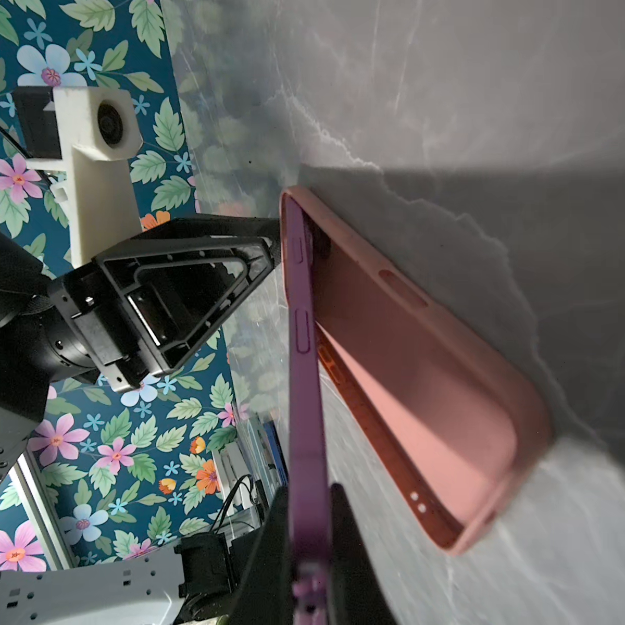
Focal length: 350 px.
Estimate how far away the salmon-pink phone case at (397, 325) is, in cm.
11.5
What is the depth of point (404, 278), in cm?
11.3
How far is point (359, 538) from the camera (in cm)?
7.1
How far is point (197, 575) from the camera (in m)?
0.447
